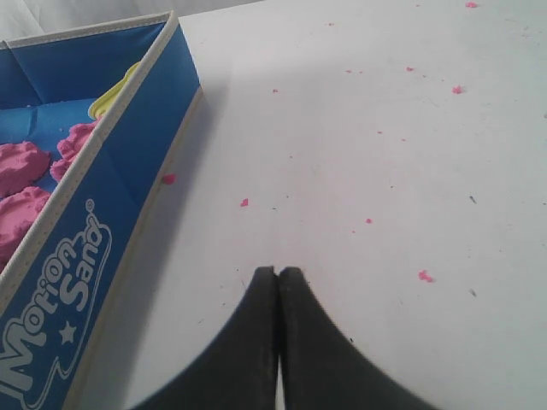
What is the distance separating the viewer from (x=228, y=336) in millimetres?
82

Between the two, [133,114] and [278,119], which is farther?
[278,119]

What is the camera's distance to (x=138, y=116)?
33.9 cm

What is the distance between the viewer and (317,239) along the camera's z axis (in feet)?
0.967

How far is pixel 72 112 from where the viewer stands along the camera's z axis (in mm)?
485

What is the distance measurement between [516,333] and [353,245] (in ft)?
0.338

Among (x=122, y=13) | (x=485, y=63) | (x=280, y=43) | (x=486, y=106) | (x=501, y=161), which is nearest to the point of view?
(x=501, y=161)

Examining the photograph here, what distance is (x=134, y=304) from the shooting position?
283 mm

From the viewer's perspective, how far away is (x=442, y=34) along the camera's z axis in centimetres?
47.7

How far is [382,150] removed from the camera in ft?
1.157

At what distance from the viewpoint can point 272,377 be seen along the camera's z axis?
0.069 m

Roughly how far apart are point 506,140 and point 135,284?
30.3cm

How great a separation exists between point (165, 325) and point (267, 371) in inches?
8.51

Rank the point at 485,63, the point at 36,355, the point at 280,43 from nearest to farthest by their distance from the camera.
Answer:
the point at 36,355
the point at 485,63
the point at 280,43

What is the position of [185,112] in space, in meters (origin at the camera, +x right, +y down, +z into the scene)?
(-0.090, -0.077, 0.436)

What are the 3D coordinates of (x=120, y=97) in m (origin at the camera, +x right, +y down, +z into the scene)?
(-0.112, -0.066, 0.313)

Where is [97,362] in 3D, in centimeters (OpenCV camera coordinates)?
(-10.6, 10.7, 25.8)

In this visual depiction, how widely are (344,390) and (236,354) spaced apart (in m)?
0.021

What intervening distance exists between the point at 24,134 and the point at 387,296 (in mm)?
424

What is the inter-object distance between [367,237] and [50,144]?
346 millimetres

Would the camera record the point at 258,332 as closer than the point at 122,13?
Yes

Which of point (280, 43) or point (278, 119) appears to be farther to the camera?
point (280, 43)

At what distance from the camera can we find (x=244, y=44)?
549 millimetres
